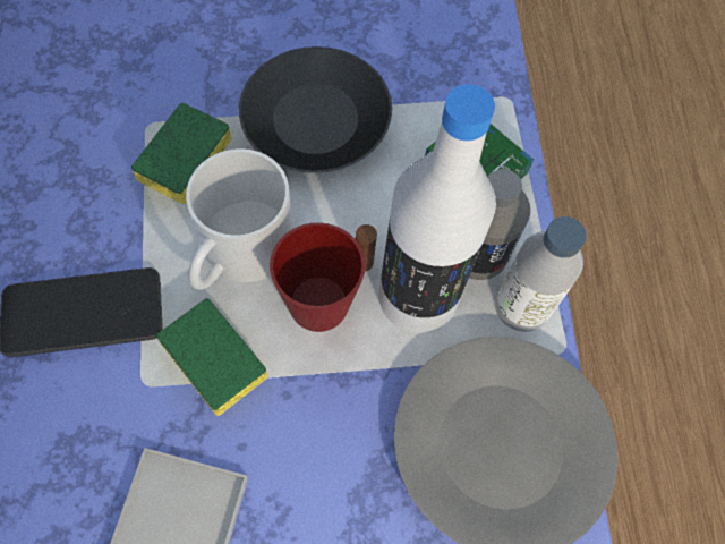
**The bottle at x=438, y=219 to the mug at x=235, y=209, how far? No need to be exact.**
Around 292 millimeters, point to point.

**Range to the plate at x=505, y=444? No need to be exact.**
Somewhere near 686 millimeters.

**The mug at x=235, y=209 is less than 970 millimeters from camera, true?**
yes

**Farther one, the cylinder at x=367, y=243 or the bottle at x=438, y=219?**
I think the cylinder.

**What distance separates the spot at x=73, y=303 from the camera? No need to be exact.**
719 millimeters from the camera.

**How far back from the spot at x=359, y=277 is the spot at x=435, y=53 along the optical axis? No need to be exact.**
Something like 211 millimeters.

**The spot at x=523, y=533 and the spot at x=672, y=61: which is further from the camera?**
I think the spot at x=672, y=61.

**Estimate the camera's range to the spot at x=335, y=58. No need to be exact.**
Approximately 837 millimeters.

